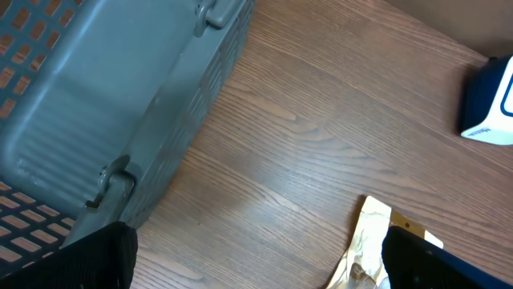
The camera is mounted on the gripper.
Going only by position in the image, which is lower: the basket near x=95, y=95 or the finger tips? The finger tips.
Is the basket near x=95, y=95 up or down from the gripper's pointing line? Down.
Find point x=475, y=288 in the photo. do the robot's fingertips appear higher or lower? Higher.
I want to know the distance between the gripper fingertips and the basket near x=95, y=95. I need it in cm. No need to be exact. ~40 centimetres.
